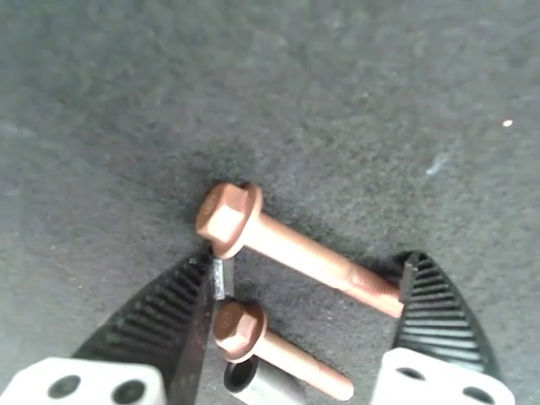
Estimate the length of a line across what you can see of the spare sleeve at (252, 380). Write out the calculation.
Real size ≈ 3.2 cm
Edges: (224, 380), (296, 380)
Size in the image = 296 − 224 = 72 px
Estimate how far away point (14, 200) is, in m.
0.134
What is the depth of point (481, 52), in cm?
9.0
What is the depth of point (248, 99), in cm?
10.4
